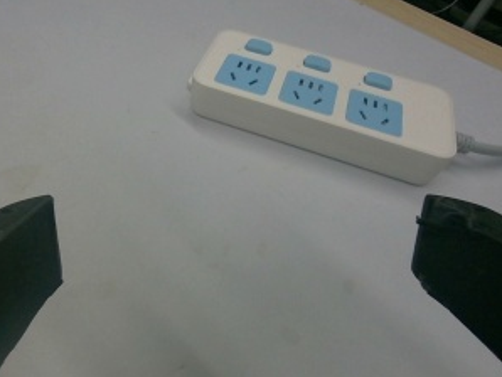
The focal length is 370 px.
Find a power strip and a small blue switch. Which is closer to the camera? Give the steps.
Power strip: pixel (349, 111), depth ~ 22.5 cm
Small blue switch: pixel (260, 46), depth ~ 25.6 cm
Comparison: 22.5 < 25.6
Answer: power strip
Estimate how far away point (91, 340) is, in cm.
16.3
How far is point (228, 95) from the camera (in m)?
0.23
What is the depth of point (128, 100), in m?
0.26
